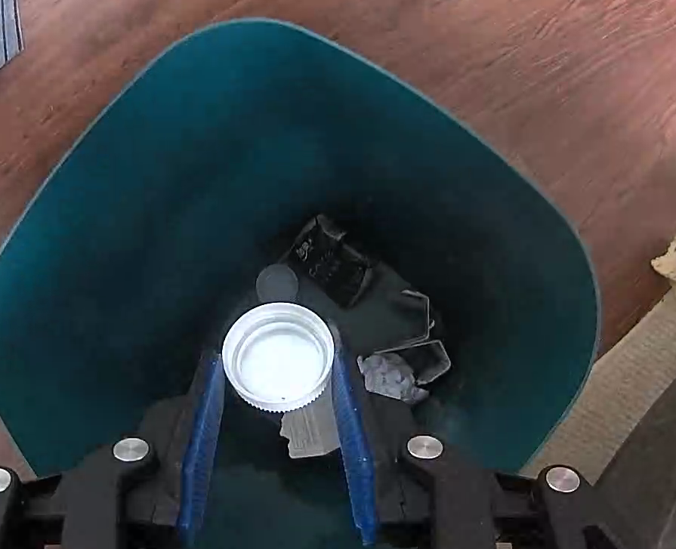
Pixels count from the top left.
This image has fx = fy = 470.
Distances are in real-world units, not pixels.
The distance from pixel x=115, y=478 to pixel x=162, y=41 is sixty centimetres.
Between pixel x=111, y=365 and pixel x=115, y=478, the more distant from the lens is pixel x=111, y=365.
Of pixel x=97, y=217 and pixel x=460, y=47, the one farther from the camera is pixel x=460, y=47.
